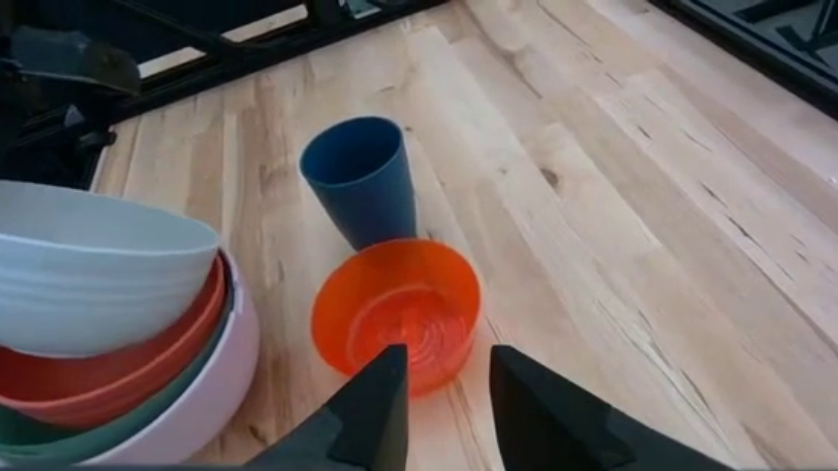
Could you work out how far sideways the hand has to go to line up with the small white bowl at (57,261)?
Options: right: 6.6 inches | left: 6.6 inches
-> left: 6.6 inches
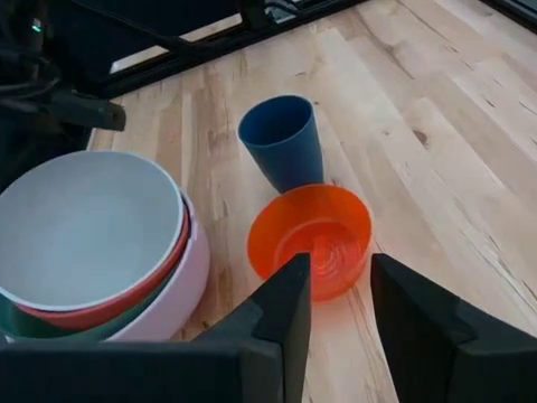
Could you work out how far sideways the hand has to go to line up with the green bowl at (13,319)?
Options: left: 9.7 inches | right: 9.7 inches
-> left: 9.7 inches
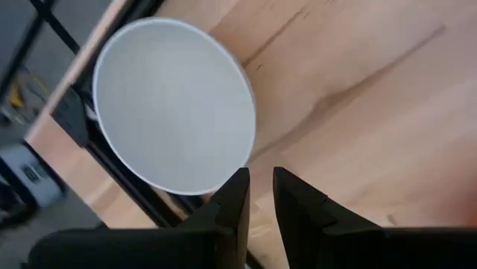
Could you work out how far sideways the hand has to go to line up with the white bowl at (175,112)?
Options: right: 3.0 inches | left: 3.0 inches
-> left: 3.0 inches
